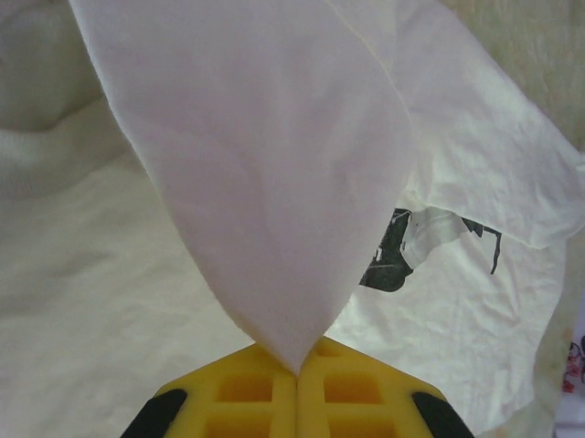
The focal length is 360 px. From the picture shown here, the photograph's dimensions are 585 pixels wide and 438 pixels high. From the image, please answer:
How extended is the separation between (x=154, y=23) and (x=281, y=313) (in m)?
0.12

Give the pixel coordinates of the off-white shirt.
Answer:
[265, 173]

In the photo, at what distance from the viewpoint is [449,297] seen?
1.097ft

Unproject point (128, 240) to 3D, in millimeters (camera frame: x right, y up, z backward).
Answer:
(-70, -9, -153)

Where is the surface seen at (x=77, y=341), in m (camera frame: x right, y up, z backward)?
(-0.088, -0.050, -0.145)

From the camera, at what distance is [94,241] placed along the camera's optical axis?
5.68 inches

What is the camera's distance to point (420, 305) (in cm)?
30.5

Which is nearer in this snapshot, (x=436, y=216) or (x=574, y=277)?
(x=436, y=216)

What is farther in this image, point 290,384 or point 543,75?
point 543,75

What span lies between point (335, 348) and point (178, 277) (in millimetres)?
108

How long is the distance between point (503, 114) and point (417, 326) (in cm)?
22.8

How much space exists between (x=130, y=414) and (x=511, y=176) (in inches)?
16.07

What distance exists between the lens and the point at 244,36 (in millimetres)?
153

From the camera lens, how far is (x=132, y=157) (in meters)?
0.15

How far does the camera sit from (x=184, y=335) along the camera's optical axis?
17.4cm

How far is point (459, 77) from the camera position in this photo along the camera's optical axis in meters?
0.30

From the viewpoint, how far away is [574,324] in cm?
63.8

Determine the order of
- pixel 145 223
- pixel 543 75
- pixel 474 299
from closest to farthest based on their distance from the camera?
pixel 145 223
pixel 474 299
pixel 543 75
